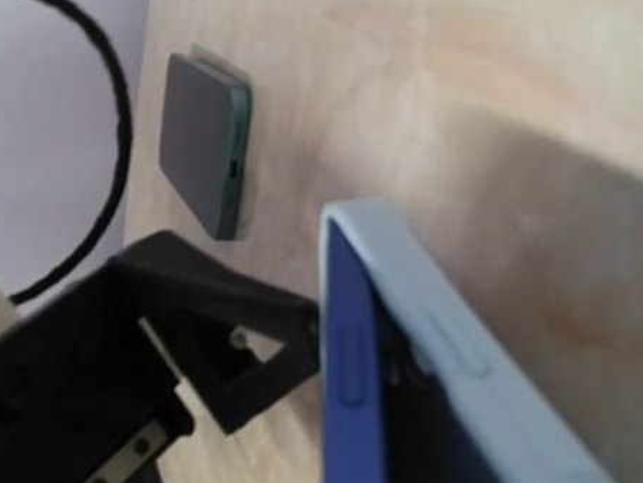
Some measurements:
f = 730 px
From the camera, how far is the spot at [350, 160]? Roughly 8.4 in.
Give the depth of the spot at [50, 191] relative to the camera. Roughly 26.1 in.
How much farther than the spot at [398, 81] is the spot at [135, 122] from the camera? Roughly 17.4 in.
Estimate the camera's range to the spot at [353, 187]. Roughly 8.3 in.
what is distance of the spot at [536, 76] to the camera Roughly 5.4 in.
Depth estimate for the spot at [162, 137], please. Roughly 17.1 in.
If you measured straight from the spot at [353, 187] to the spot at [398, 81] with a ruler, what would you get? Roughly 1.4 in.
